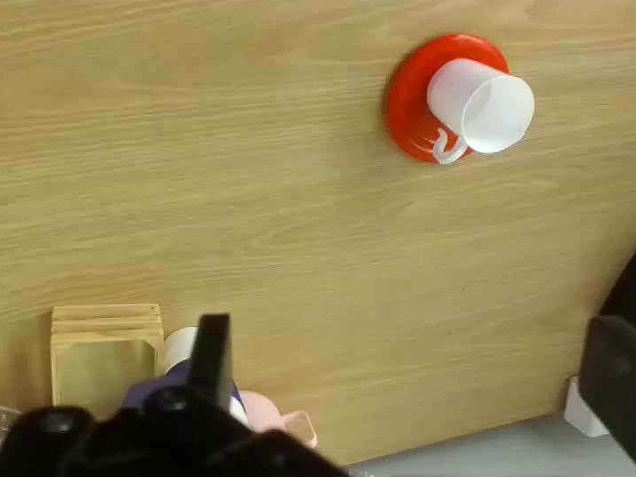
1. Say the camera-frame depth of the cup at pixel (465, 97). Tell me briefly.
Around 24.3 inches.
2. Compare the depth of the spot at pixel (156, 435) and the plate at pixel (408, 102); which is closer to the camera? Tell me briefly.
The spot at pixel (156, 435) is the nearer one.
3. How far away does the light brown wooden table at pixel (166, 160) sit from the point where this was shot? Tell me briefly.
Estimated at 25.1 inches.
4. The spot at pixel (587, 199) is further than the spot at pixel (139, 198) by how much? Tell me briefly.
Just about 6.7 inches.
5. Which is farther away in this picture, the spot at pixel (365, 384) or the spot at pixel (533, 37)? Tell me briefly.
It would be the spot at pixel (365, 384).
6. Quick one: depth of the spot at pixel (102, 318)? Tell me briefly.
About 27.5 inches from the camera.
